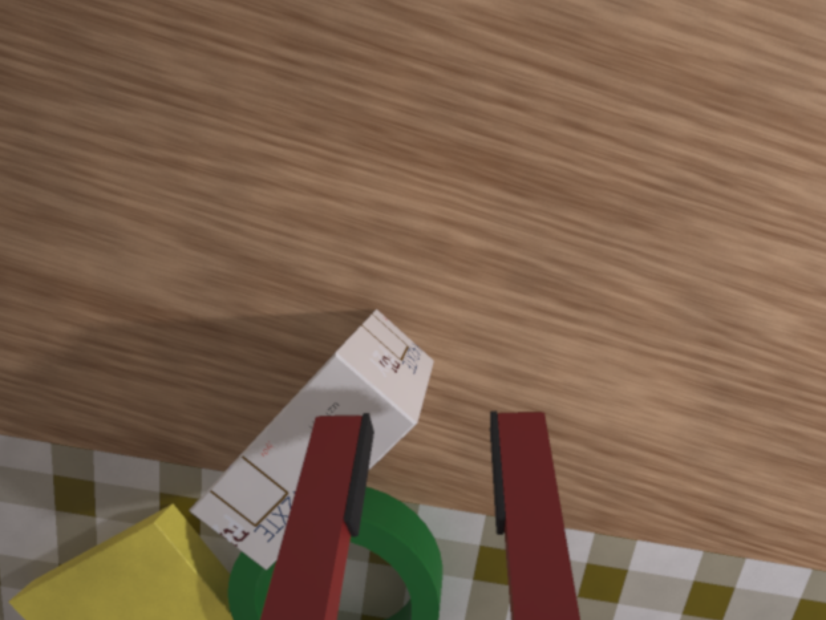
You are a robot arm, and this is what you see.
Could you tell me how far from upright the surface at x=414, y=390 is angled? 0 degrees
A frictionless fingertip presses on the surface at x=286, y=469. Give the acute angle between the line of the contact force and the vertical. 0 degrees
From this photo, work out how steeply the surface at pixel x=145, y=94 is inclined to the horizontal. 0 degrees
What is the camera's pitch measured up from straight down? 15 degrees
